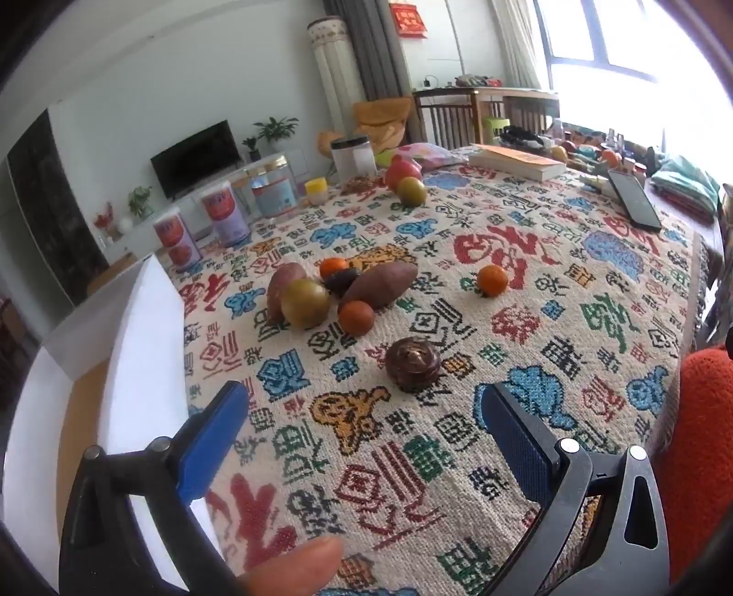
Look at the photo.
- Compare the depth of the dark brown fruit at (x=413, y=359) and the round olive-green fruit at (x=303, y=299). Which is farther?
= round olive-green fruit
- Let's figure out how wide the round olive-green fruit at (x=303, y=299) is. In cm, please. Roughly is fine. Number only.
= 5
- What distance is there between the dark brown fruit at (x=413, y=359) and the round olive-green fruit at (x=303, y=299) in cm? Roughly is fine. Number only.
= 12
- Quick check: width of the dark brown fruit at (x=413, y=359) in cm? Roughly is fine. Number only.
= 4
